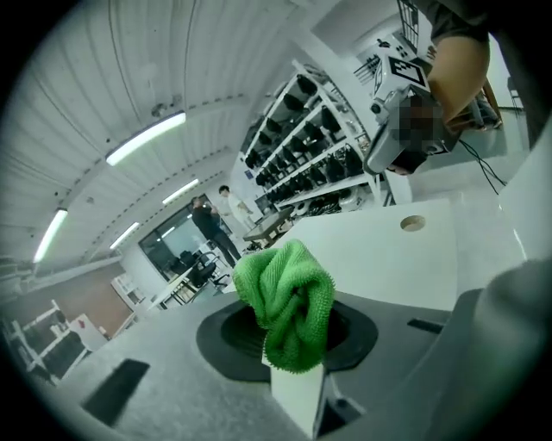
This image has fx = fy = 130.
### Is the spot at pixel (298, 157) out past 4 m from the camera? Return a boolean.
false

### By what amount is the spot at pixel (263, 181) deeper than the spot at pixel (316, 251)?
2.10 m

### How far back from the lens is the spot at pixel (241, 143)?
3.26 m

### Tell me the distance from the viewpoint to the spot at pixel (332, 136).
1.28 m

